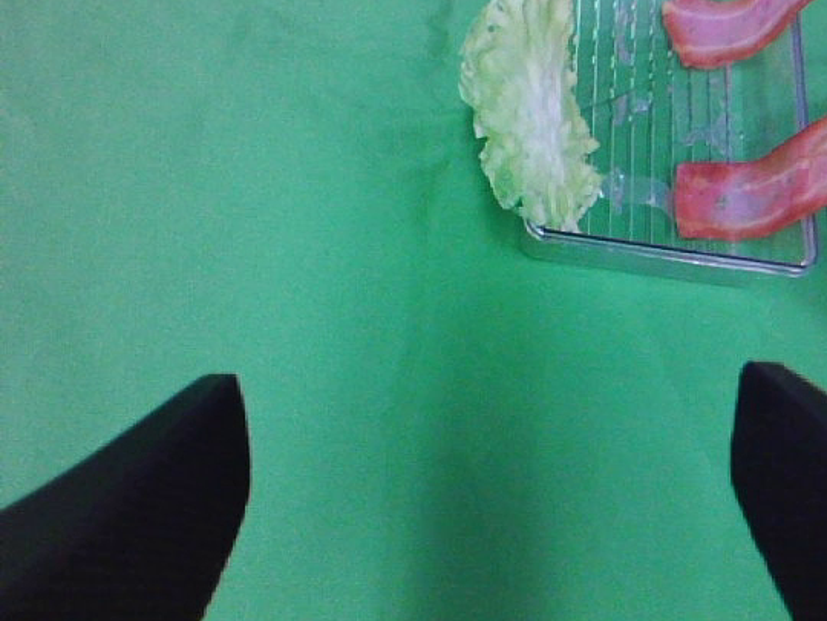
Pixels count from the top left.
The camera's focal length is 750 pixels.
the lettuce lateral offset from the gripper axis: right 15 millimeters
fingers to the lettuce forward along the tool axis: 225 millimeters
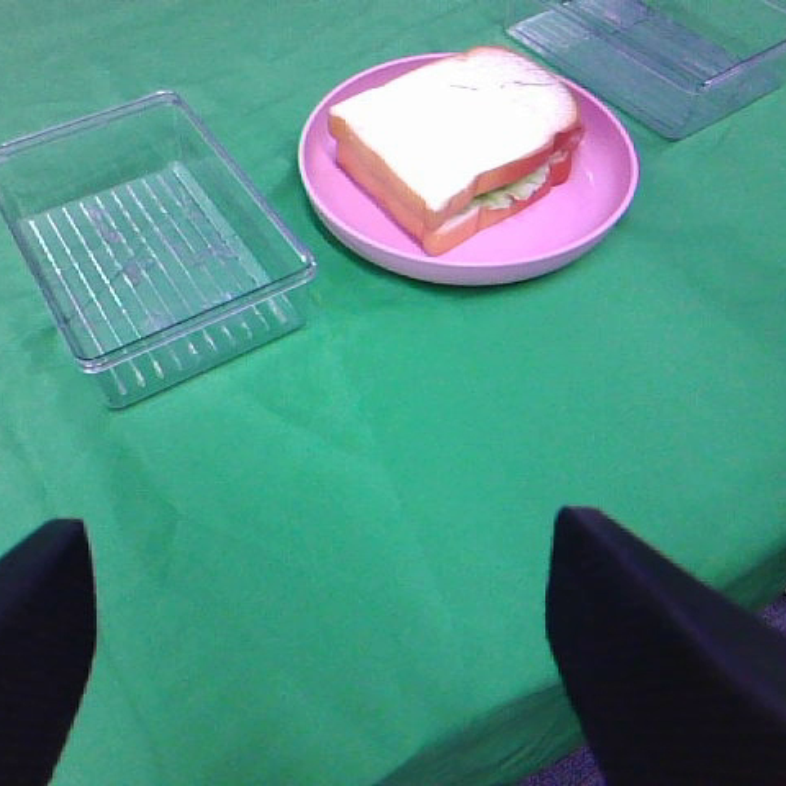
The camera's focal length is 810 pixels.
the bread slice lateral offset from the gripper axis: right 105 millimeters
fingers to the plate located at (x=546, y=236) forward along the tool axis: 387 millimeters
